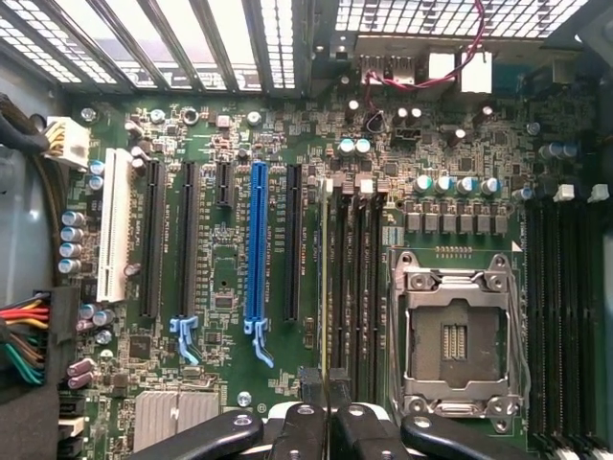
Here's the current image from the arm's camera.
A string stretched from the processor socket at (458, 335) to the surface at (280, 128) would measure 6.4 in.
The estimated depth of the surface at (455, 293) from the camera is 8.5 in.
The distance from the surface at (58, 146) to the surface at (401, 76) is 7.6 in.
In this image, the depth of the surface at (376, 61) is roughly 8.5 in.
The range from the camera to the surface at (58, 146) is 7.9 in.
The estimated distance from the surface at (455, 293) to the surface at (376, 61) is 5.5 in.
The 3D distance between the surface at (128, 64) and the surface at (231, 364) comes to 6.9 in.
